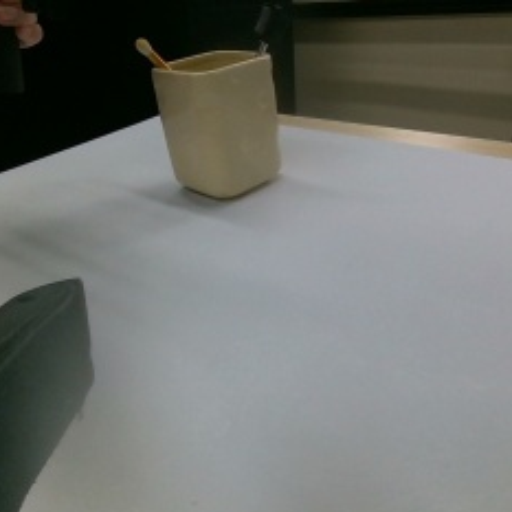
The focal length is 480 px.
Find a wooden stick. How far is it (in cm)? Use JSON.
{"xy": [150, 53], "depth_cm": 39.8}
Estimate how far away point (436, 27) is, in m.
1.384
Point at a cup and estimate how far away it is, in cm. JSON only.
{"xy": [218, 121], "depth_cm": 38.0}
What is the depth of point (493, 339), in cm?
24.1
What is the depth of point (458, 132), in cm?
149.6
